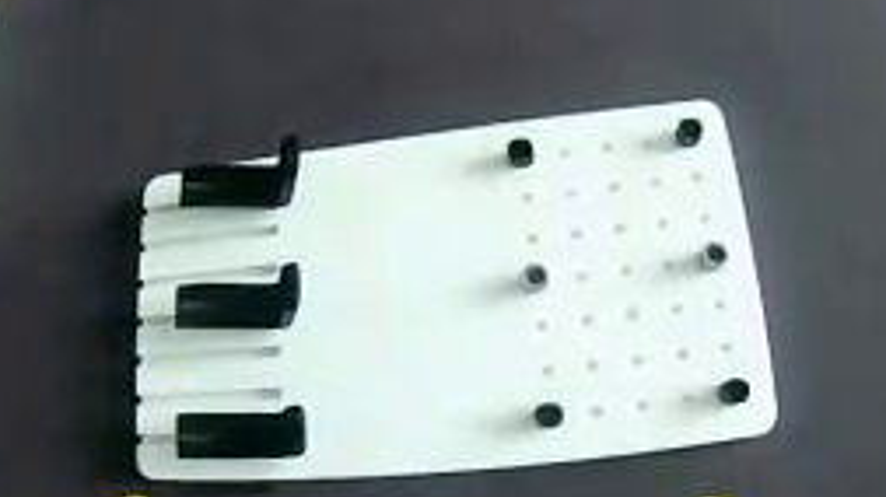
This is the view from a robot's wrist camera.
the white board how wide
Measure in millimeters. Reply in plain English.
The breadth of the white board is about 157 mm.
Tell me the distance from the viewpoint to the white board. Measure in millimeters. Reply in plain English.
From the lens, the white board is about 327 mm away.
